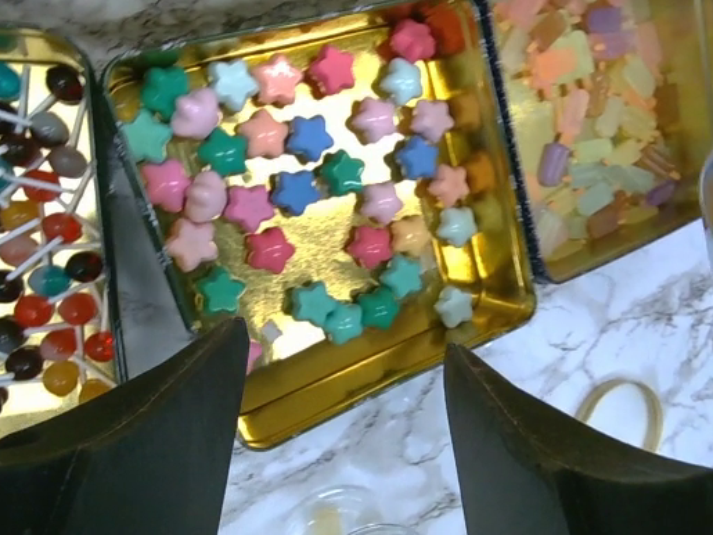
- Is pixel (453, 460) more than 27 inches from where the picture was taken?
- no
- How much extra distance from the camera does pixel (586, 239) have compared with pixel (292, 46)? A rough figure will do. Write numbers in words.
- three inches
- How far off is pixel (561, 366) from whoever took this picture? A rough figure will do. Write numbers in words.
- fifteen inches
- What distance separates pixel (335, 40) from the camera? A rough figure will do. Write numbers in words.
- eleven inches
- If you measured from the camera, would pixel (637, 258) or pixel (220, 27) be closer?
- pixel (220, 27)
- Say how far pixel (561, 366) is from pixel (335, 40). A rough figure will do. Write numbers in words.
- ten inches
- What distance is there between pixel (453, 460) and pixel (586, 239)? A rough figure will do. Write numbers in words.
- seven inches
